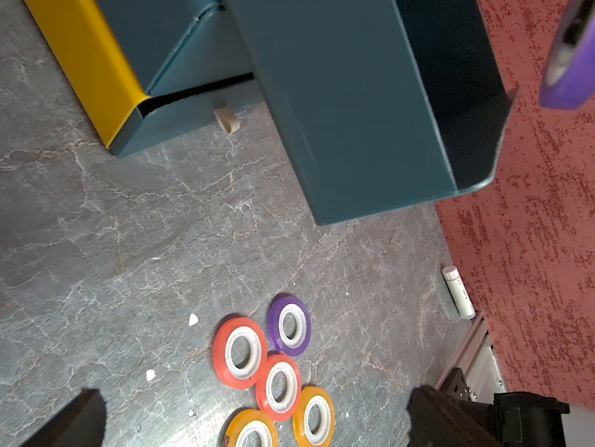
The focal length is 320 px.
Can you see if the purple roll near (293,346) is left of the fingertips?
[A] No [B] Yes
[A] No
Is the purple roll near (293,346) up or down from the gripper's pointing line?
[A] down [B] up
[A] down
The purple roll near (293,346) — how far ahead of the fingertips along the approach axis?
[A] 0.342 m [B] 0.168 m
[B] 0.168 m
